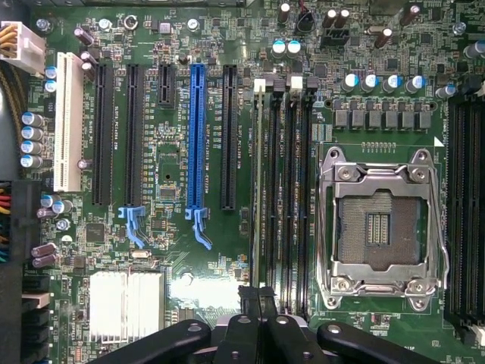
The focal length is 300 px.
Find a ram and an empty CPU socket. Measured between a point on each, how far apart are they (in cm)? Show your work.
Ram: at (258, 190), depth ≈ 18.8 cm
Empty CPU socket: at (377, 226), depth ≈ 18.7 cm
Difference across the image ≈ 7.8 cm
Depth difference = 18.8 - 18.7 = 0.1 cm
Total distance = sqrt(difference across the image^2 + depth difference^2) = sqrt(7.8^2 + 0.1^2) = 7.8 cm
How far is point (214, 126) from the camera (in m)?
0.193
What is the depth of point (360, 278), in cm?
18.5
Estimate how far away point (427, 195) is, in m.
0.182
